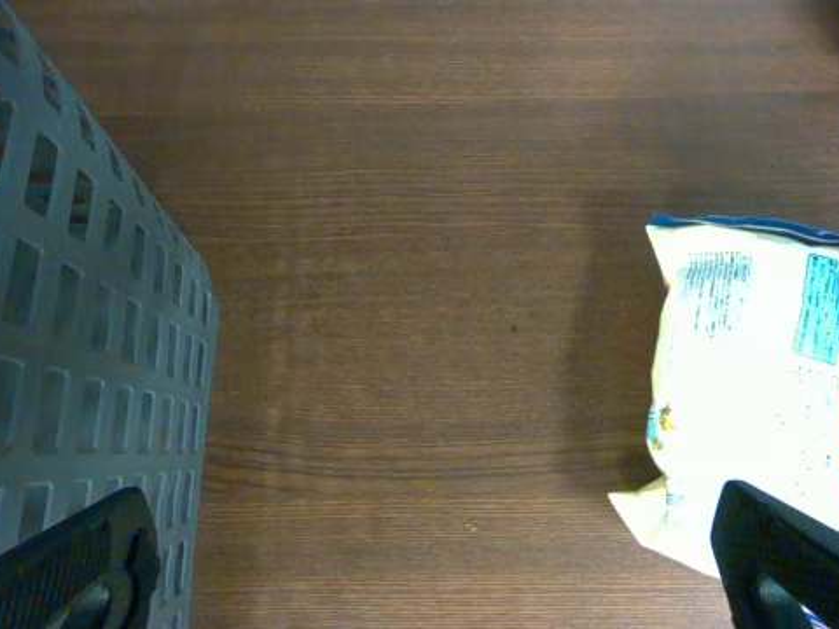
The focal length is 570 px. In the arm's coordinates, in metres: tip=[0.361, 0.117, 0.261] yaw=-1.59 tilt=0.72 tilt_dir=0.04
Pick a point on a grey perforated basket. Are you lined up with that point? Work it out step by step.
Grey perforated basket: at (48, 311)
Spot straight below the gripper: (456, 483)
Error right in the image ≈ -0.130 m
Error up in the image ≈ 0.056 m
Image right, in the arm's axes = (cos(yaw), sin(yaw)) = (cos(-1.59), sin(-1.59)) = (-0.019, -1.000)
Image up, in the arm's axes = (-sin(yaw), cos(yaw)) = (1.000, -0.019)
Move = error right · image right + error up · image up = -0.130 · (-0.019, -1.000) + 0.056 · (1.000, -0.019) = (0.058, 0.129) m
Goal = tip + move = (0.361, 0.117) + (0.058, 0.129) = (0.419, 0.246) m
Length of the move = √(0.058² + 0.129²) = 0.141 m
Lined up (within 0.02 m)? 0.141 ≥ 0.02, so no
